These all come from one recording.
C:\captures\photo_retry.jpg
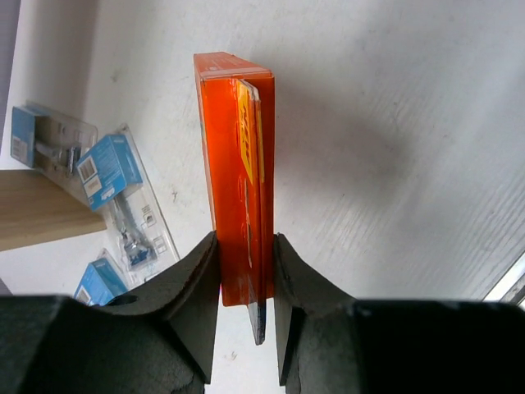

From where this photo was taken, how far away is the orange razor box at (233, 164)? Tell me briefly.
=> Roughly 12 cm.
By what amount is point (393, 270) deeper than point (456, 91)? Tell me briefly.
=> That's about 3 cm.
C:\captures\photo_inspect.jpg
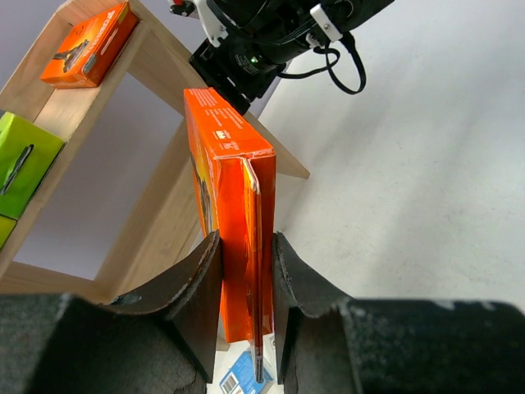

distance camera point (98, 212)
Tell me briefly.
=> Around 66 cm.
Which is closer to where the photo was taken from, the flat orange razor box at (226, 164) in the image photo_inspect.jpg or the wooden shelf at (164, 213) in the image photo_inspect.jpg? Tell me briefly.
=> The flat orange razor box, by the look of it.
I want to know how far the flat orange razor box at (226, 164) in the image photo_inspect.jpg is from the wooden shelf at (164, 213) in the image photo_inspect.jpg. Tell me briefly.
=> Roughly 47 cm in a straight line.
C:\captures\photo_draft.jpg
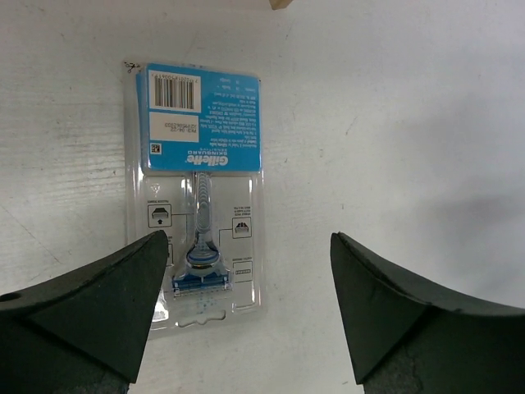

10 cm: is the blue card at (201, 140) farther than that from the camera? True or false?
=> True.
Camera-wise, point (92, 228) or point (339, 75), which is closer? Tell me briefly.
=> Point (92, 228) is the nearer one.
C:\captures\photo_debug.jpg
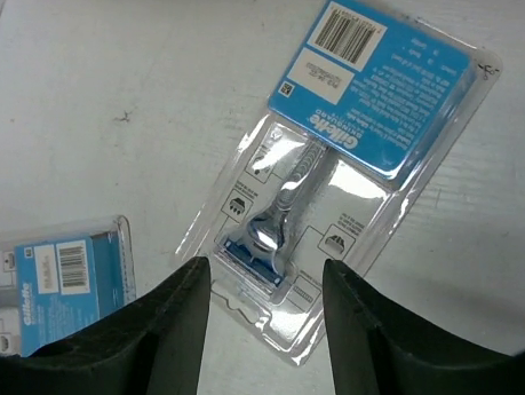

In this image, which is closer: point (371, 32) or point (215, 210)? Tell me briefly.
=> Point (371, 32).
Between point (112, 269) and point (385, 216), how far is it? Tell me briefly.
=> I'd say 18 cm.
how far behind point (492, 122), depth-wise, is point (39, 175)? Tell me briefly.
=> Point (39, 175) is farther by 11 cm.
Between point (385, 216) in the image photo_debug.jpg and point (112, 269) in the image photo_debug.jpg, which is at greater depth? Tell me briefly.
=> Probably point (112, 269) in the image photo_debug.jpg.
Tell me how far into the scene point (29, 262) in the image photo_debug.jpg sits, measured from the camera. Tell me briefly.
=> About 30 cm.
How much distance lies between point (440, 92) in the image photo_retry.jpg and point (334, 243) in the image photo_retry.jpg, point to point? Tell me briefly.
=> Somewhere around 14 cm.
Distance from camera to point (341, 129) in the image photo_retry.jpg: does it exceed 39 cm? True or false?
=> False.
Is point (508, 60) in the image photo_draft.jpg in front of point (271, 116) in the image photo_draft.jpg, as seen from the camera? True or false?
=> False.
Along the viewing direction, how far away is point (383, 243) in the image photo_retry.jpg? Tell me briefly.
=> Somewhere near 25 cm.
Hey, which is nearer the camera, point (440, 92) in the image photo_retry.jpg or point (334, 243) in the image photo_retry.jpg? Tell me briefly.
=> Pretty sure it's point (440, 92) in the image photo_retry.jpg.
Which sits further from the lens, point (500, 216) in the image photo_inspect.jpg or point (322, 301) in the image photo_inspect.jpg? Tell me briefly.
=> Point (500, 216) in the image photo_inspect.jpg is the more distant one.
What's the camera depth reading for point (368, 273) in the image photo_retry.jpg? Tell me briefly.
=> 26 cm from the camera.
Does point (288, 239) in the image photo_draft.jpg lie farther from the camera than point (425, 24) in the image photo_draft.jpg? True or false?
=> False.
